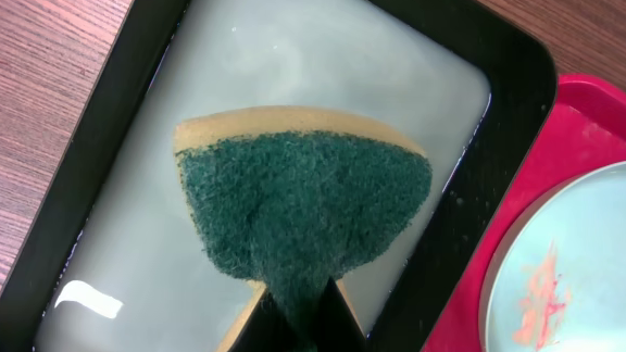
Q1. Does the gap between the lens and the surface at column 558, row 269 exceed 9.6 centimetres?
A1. yes

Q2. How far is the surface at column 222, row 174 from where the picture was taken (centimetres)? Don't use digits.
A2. seven centimetres

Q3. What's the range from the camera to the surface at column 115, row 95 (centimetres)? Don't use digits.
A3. fifteen centimetres

